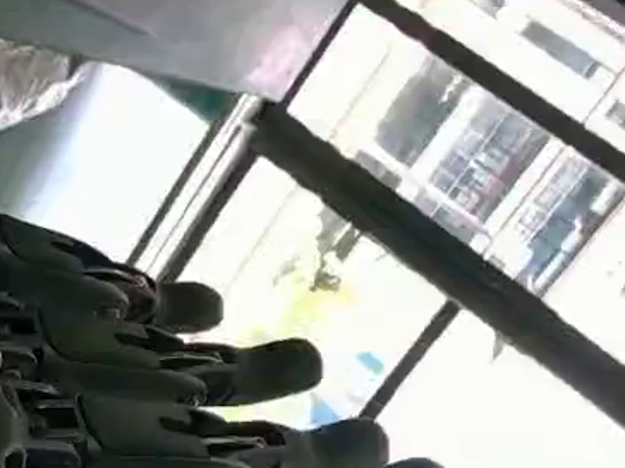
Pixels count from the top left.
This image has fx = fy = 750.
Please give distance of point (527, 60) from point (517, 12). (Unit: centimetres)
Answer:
Approximately 18 cm.
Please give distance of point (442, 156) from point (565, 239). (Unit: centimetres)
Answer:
Approximately 53 cm.
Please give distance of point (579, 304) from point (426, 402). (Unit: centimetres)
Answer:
Approximately 68 cm.
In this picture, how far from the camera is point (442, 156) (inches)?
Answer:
Approximately 111 in.
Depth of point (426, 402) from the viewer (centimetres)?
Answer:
Approximately 292 cm.
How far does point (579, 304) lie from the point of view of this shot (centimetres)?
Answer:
Approximately 274 cm.
